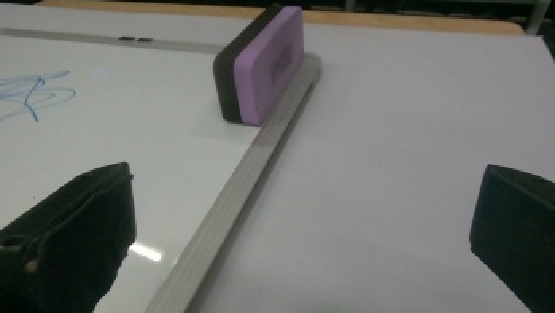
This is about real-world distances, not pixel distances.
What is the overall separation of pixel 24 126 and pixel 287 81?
0.213 meters

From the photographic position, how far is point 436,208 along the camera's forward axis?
0.635 feet

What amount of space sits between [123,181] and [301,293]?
0.374ft

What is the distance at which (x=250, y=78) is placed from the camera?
21.7 cm

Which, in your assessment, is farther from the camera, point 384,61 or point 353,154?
point 384,61

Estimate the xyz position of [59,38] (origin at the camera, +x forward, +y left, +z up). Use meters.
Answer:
(0.403, 0.261, 0.141)

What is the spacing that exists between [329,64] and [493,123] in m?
0.146

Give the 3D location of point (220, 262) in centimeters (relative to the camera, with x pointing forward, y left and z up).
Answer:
(17.6, 2.9, -5.5)

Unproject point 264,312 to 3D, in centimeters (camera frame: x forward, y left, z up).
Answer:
(15.7, 0.6, -7.1)

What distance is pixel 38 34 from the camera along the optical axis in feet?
1.375

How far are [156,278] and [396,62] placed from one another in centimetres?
27.5

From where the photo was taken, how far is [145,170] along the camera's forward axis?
22.1 cm

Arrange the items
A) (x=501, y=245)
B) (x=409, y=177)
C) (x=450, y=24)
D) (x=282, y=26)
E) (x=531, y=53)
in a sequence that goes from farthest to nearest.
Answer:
(x=450, y=24) > (x=531, y=53) > (x=282, y=26) > (x=409, y=177) > (x=501, y=245)

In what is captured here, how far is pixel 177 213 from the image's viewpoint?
19.3 cm

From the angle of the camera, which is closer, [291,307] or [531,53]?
[291,307]

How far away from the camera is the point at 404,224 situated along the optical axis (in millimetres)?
187

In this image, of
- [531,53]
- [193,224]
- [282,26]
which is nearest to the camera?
[193,224]

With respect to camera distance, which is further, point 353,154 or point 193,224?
point 353,154

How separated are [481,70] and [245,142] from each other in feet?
0.715

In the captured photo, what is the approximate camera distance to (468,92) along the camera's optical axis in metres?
0.278

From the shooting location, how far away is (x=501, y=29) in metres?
0.413

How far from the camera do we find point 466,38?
0.354 m

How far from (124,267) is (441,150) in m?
0.202
